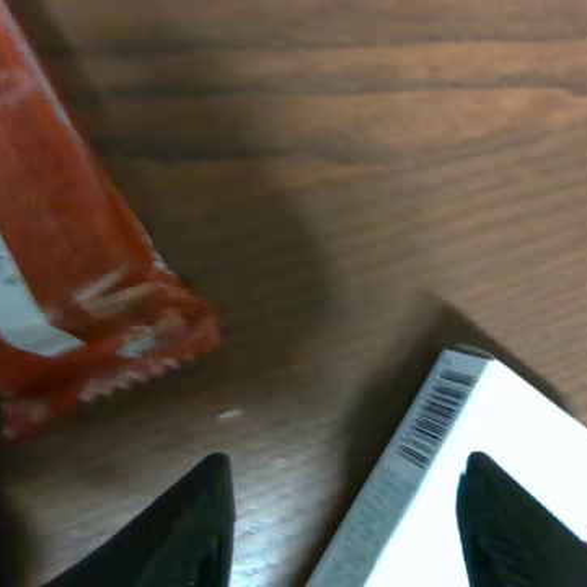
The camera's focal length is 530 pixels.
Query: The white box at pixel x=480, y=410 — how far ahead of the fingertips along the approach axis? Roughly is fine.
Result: Depth-wise, along the approach, the white box lies in front of the fingers by 3 centimetres.
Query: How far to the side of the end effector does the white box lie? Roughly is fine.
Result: For the fingers to line up with the white box, the hand should shift 3 centimetres to the right.
